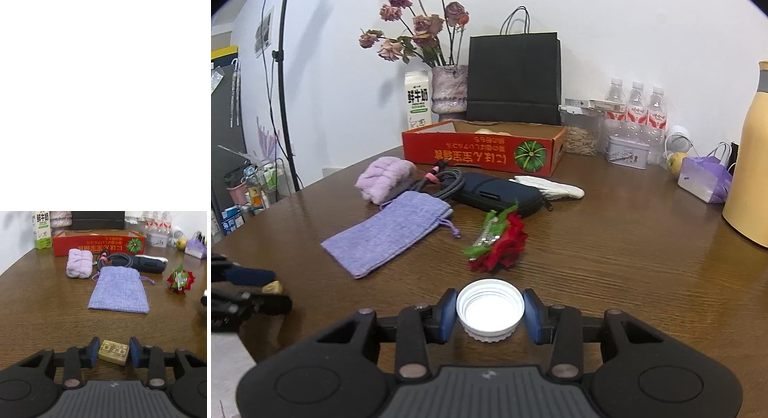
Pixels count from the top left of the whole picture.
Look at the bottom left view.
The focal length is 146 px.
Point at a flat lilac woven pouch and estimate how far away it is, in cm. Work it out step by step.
Position in the image: (119, 290)
Opposite edges: (95, 286), (145, 291)
Size in pixels = sqrt((145 - 95)^2 + (291 - 286)^2) = 50 px
Physical size: about 9.6 cm
Depth = focal length * physical size / size in pixels = 146 * 9.6 / 50 = 28.0 cm
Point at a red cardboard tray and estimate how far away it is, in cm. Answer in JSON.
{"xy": [96, 243], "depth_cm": 46.2}
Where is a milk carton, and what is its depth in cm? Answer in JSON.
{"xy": [42, 225], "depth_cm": 53.5}
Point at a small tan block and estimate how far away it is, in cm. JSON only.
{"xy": [114, 352], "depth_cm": 14.4}
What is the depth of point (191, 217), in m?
0.746
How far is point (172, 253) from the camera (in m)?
0.608
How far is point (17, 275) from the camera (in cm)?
33.6
